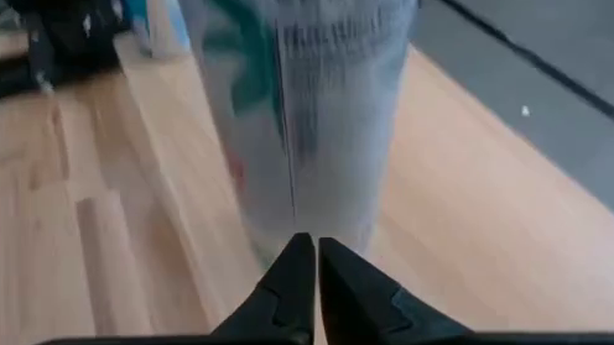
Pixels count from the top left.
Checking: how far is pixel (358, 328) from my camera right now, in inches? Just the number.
2.7
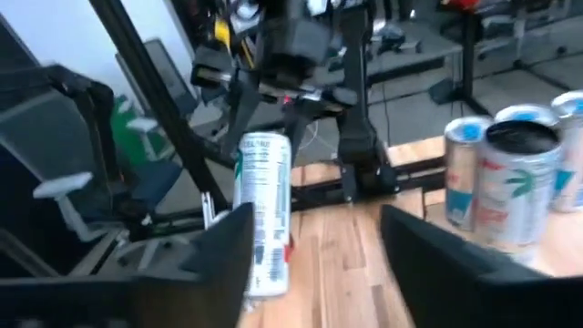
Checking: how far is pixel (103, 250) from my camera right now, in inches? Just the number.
87.2
